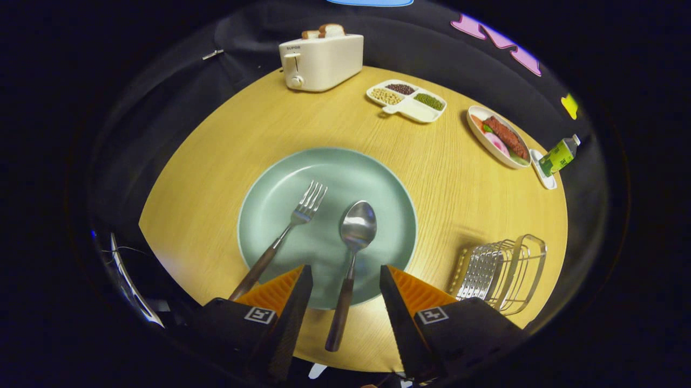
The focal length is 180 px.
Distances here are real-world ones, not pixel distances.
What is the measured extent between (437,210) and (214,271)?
1.057ft

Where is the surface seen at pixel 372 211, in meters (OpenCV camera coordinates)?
(0.026, 0.014, 0.203)

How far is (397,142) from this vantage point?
26.2 cm

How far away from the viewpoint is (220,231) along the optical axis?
19.4 cm

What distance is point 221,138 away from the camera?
263 millimetres

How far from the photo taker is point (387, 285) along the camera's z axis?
0.12m

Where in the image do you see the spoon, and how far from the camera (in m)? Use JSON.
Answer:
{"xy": [353, 242], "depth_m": 0.188}

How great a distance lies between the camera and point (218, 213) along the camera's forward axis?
0.670 feet

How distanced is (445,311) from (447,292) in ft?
0.48

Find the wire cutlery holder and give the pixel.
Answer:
(499, 272)

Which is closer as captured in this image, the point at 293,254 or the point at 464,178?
the point at 293,254

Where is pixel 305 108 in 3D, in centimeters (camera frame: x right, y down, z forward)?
(-8.7, -21.0, 29.7)

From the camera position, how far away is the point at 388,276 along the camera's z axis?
0.12 meters

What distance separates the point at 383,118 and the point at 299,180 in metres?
0.20

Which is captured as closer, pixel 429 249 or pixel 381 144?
pixel 429 249

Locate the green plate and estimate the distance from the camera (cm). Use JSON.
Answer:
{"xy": [372, 178], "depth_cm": 21.8}

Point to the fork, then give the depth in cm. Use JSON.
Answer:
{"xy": [294, 223], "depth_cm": 19.5}

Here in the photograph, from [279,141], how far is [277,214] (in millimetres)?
143

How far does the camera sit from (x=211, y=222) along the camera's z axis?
0.20 metres

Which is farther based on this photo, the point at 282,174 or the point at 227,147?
the point at 227,147

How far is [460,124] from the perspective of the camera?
29.9 cm
